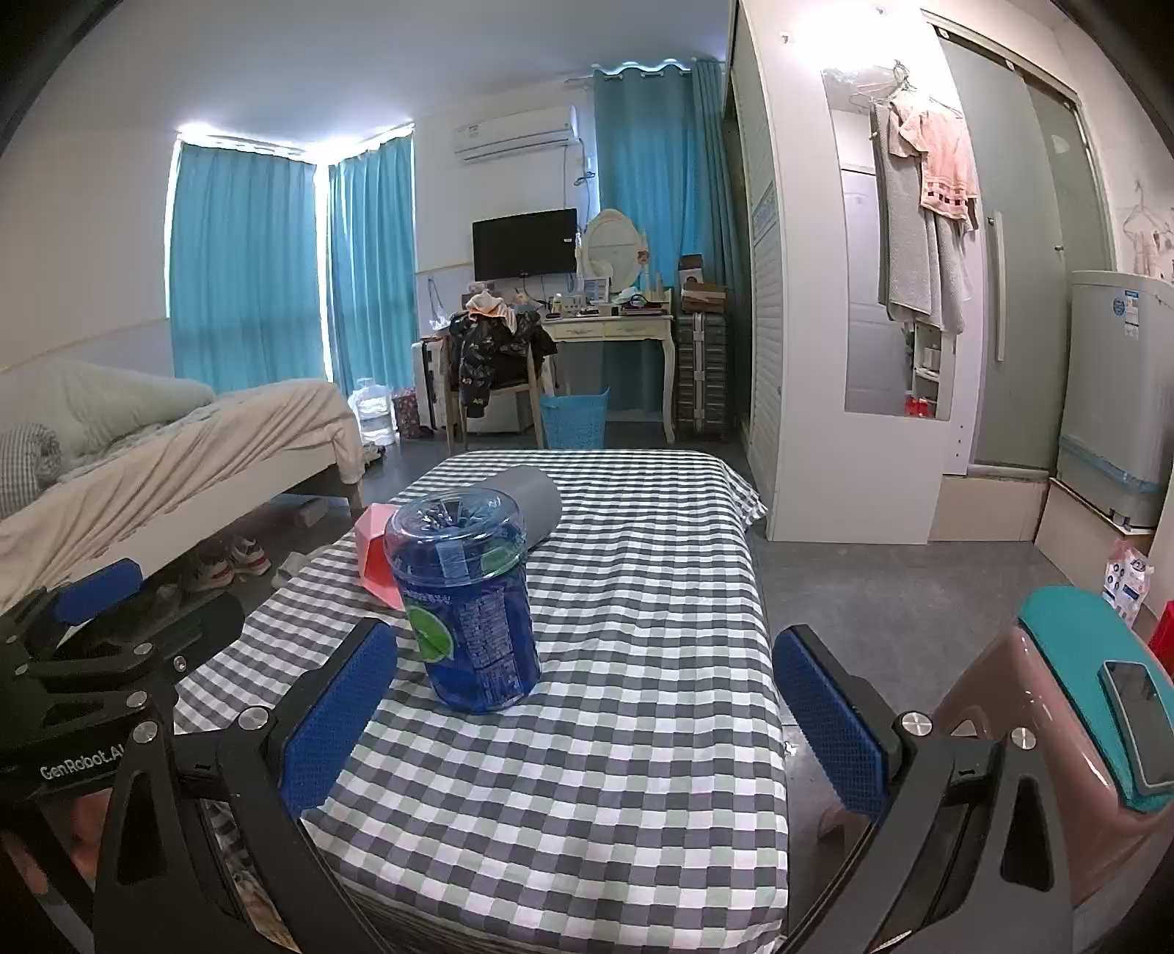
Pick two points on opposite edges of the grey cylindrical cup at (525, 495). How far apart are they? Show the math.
Physical span ≈ 6.5 cm
Endpoints: (505, 470), (552, 530)
Span in the image = √((552 − 505)² + (530 − 470)²) = 76 px
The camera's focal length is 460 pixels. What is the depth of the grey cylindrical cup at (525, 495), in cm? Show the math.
Depth = focal length × physical span ÷ span in the image = 460 × 6.5 ÷ 76 = 39.3 cm
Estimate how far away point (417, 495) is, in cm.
52.6
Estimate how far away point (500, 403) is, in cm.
269.5
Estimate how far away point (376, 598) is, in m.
0.326
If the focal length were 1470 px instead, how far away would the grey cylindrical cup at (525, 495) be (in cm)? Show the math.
Depth = focal length × physical span ÷ span in the image = 1470 × 6.5 ÷ 76 = 125.7 cm
